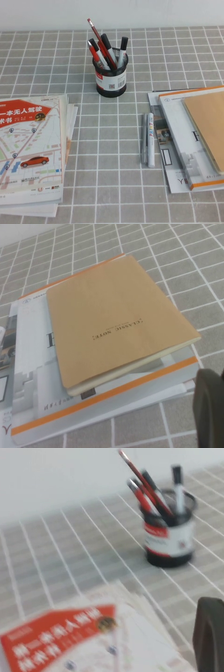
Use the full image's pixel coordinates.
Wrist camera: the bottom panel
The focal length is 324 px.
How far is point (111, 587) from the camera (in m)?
0.464
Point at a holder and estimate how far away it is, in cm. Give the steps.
Pixel: (169, 541)
Edges: (145, 534), (193, 528)
Size in the image = √((193 − 145)² + (534 − 528)²) = 48 px
Real size ≈ 7.5 cm
Depth = focal length × real size / size in the image = 324 × 7.5 / 48 = 50.6 cm
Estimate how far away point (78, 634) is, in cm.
40.2
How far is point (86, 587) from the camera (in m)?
0.521
